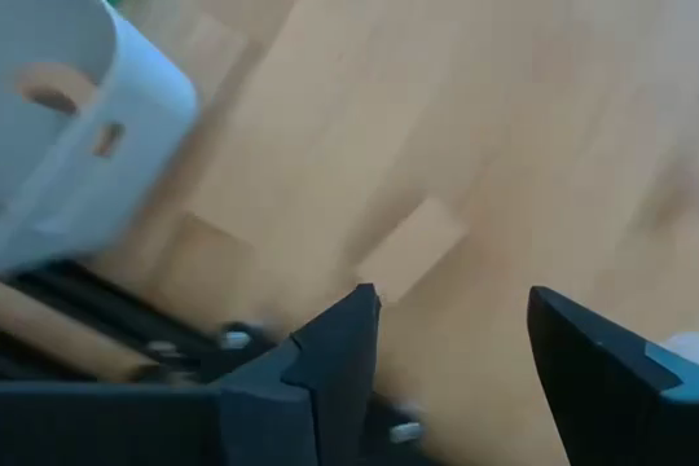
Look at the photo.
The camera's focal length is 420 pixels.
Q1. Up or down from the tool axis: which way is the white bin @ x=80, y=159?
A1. In the tool frame, the vertical direction toward the white bin @ x=80, y=159 is up.

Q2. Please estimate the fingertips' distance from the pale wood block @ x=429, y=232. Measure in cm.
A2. 13.9 cm, roughly.

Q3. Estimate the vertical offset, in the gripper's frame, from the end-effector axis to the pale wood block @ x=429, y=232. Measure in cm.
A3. The TCP, moving up or down in the gripper's own frame to center on the pale wood block @ x=429, y=232, needs to go 2.6 cm down.

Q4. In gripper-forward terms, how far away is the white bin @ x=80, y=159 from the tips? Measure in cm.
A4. Around 7.8 cm forward.

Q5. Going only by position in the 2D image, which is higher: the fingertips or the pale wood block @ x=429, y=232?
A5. In the 2D image, the pale wood block @ x=429, y=232 appears higher than the fingertips.

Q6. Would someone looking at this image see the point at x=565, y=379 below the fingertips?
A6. Yes.

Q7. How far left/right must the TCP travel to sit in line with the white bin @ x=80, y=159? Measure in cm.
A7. For the white bin @ x=80, y=159: 14.9 cm to the left.

